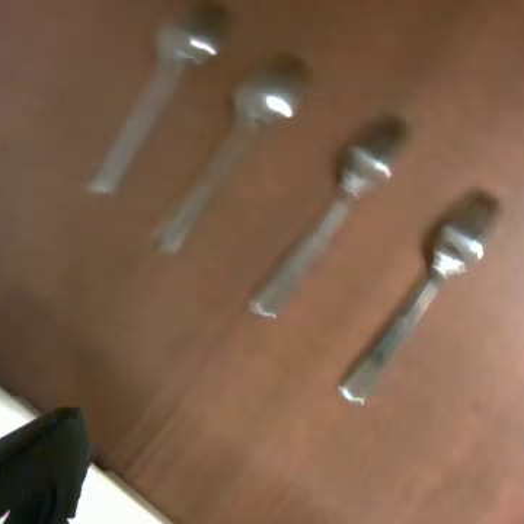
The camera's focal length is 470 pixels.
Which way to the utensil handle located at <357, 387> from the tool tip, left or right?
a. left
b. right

b

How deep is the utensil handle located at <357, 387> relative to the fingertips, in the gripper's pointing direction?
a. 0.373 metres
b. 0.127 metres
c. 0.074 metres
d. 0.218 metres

d

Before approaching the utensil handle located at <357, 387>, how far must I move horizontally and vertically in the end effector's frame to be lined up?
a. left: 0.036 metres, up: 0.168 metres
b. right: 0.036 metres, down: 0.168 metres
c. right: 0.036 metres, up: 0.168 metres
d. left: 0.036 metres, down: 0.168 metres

b

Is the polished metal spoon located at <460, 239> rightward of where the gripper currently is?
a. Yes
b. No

a

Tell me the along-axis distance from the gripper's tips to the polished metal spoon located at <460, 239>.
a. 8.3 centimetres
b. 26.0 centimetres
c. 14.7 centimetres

b

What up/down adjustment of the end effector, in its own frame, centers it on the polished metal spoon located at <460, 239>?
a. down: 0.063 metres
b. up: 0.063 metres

a

